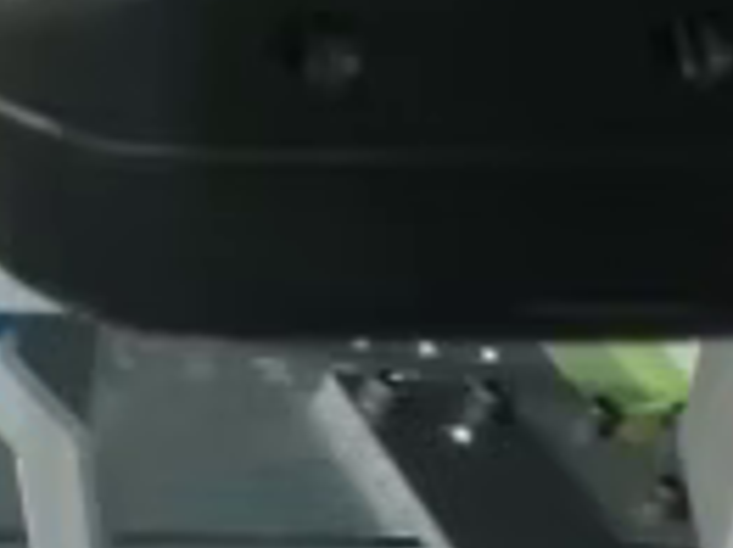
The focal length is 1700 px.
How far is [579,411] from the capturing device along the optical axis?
417 mm

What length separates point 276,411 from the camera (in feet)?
1.160

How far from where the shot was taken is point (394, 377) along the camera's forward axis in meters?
0.369

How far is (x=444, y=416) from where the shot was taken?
1.220 feet

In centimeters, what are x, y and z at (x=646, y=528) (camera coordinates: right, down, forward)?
(6.3, 5.7, 38.0)

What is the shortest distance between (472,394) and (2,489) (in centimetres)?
12.7

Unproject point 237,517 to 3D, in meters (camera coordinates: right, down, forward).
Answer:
(-0.024, 0.045, 0.314)

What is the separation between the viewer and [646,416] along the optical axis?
427mm

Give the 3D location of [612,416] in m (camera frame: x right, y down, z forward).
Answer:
(0.059, 0.034, 0.412)

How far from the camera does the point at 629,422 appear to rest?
42.1 centimetres

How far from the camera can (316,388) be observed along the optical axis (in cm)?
36.8

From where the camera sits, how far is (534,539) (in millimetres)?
345

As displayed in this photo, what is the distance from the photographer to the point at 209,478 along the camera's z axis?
0.321 m
